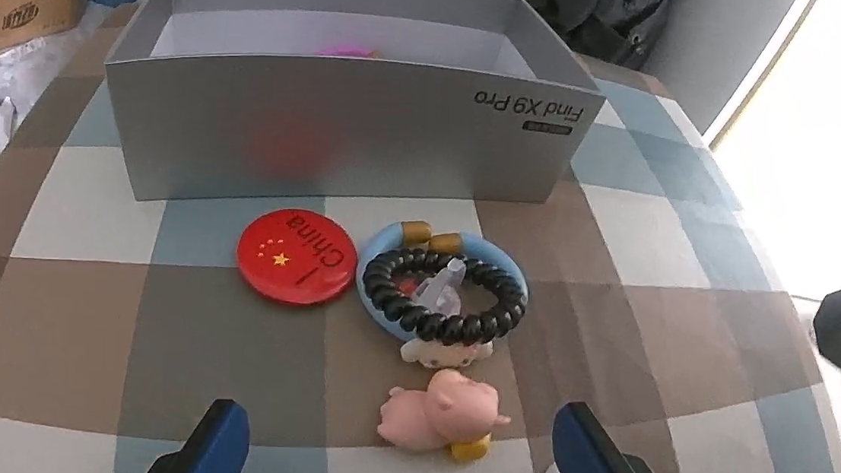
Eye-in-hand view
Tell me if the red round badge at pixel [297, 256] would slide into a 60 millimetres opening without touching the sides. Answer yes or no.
Yes.
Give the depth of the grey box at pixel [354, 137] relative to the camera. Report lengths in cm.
That's 15.8 centimetres.
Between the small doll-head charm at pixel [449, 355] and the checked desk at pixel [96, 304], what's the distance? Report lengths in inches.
I get 4.6 inches.
